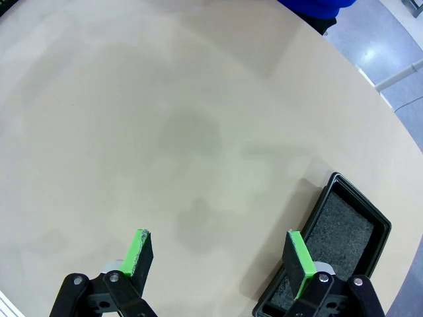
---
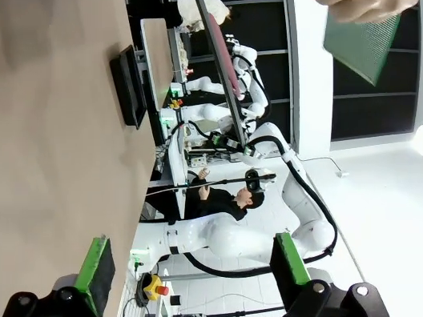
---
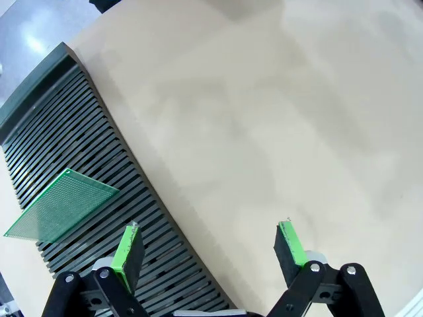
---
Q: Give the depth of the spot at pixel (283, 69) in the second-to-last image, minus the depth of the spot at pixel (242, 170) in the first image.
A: 171.7 inches.
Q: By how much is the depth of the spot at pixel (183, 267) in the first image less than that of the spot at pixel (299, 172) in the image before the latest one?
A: 30.3 inches.
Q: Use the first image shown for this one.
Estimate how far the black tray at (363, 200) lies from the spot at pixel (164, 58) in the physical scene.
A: Approximately 12.2 inches.
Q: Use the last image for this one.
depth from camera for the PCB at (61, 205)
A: Approximately 7.7 inches.
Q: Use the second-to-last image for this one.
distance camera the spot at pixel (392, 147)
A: Approximately 196.4 inches.
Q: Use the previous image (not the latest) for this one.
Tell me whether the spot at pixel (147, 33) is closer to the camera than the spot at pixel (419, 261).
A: Yes.
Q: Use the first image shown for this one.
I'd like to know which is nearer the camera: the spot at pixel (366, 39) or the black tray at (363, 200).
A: The black tray at (363, 200).
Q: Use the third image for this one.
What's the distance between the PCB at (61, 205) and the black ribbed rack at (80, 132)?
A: Approximately 3.7 inches.
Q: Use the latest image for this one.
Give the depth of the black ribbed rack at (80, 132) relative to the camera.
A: Approximately 9.8 inches.
